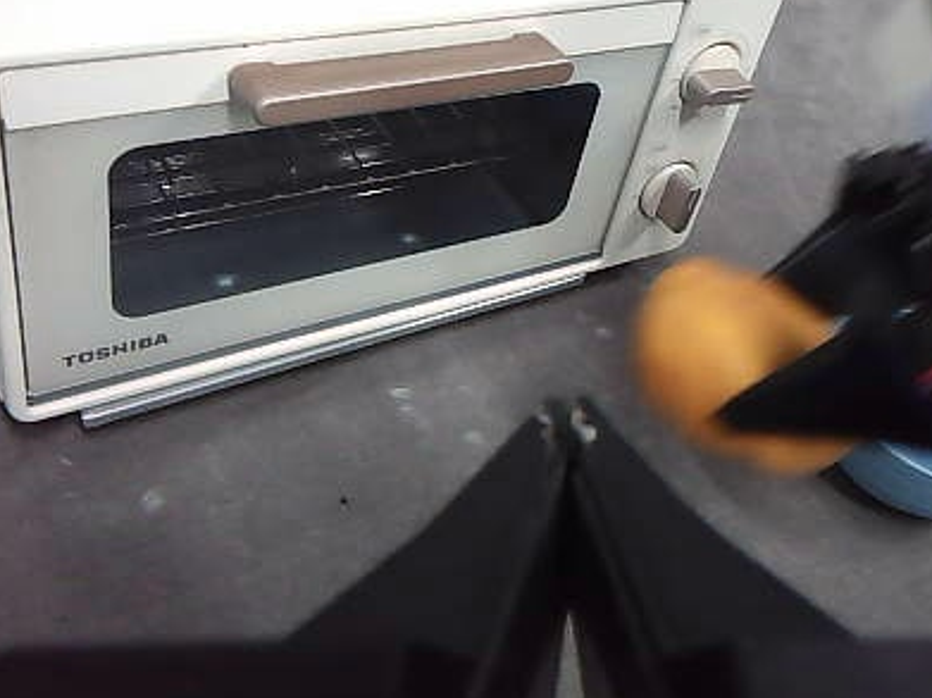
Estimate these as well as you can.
1. Does the oven lie on the left-hand or right-hand side of the gripper?
Left.
2. From the tips of the fingers, how far forward along the approach axis is the potato?
~26.1 cm.
3. In which direction and by how much should the end effector translate sideways to align with the potato?
Right 5.8 cm.
4. Determine the axial distance between the fingertips and the oven.
~27.0 cm.
